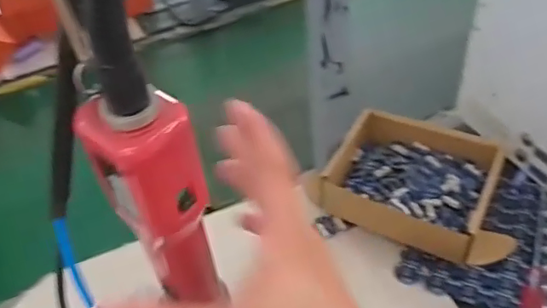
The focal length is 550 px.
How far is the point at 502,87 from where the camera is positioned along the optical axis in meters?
0.605

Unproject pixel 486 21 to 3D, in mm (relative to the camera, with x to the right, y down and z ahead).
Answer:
(228, -142, 586)

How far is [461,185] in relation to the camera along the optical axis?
1.932 ft

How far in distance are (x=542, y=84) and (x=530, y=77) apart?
0.051 feet

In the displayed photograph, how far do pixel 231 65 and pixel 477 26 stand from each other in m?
0.472

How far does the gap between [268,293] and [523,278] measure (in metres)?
0.389

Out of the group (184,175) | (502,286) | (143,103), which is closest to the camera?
(143,103)

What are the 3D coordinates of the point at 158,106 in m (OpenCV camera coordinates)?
(-0.042, -0.017, 0.200)

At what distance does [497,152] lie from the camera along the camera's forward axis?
586mm

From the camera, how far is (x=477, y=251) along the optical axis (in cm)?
55.2

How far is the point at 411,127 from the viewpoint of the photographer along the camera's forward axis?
64.0cm

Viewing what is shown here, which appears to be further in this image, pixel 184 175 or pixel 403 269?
pixel 403 269

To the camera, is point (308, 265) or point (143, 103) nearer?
point (143, 103)

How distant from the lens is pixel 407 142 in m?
0.649

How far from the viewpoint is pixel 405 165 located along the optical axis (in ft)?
2.011

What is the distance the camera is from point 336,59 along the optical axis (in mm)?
541

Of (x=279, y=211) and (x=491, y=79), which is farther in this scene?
(x=491, y=79)

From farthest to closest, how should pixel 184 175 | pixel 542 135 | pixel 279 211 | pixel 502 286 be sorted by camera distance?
pixel 542 135
pixel 502 286
pixel 279 211
pixel 184 175

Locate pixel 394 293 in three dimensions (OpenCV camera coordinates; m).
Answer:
(0.123, 0.142, 0.555)

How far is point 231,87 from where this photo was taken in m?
0.977

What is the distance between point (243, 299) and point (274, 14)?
74.9 cm

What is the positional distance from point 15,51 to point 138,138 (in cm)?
79.9

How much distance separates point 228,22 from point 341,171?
17.45 inches
